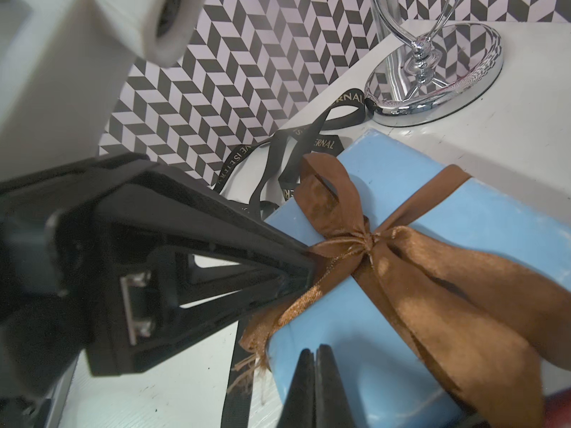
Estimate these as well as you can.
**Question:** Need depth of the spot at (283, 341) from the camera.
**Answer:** 11.0 centimetres

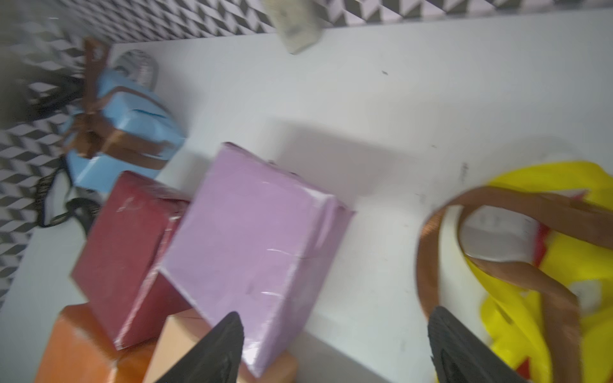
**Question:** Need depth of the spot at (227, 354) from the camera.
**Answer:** 8.1 centimetres

